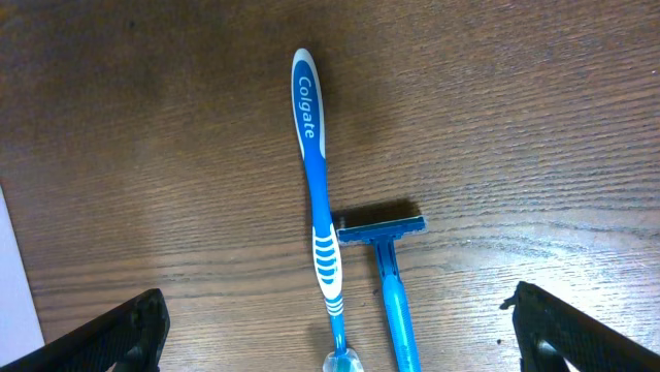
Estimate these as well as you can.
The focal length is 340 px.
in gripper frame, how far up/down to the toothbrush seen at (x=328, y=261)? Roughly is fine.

Down: 0.03 m

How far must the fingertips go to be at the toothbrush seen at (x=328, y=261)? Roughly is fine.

Approximately 0.07 m

